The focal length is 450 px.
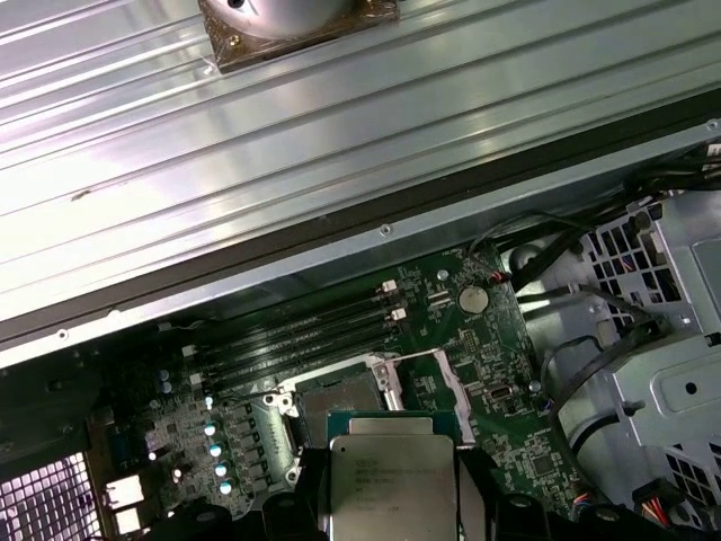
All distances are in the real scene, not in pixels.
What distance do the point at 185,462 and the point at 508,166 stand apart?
291 mm

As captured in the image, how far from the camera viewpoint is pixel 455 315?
32.0 cm

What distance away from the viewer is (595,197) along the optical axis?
0.32 metres

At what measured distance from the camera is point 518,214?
28.2 centimetres

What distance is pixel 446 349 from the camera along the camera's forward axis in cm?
31.7

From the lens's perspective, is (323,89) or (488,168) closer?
(488,168)

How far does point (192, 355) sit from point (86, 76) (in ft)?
0.89

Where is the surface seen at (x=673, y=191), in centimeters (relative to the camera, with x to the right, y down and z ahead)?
(17.5, -4.8, 24.6)

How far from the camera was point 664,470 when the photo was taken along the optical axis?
31.1cm

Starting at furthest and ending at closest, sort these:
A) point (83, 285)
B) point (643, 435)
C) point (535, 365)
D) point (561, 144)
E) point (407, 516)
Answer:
point (83, 285) > point (535, 365) > point (643, 435) > point (561, 144) > point (407, 516)

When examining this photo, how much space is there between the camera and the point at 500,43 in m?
0.37

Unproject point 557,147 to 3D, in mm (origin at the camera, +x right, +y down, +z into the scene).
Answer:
(79, -52, 178)

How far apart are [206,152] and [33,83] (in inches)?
6.75

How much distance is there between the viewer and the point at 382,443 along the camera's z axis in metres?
0.14

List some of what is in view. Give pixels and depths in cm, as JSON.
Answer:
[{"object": "cpu", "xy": [389, 479], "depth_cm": 14.3}]

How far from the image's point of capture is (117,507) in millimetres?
287

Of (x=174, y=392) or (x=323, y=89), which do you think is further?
(x=323, y=89)

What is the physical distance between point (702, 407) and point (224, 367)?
28.9 centimetres
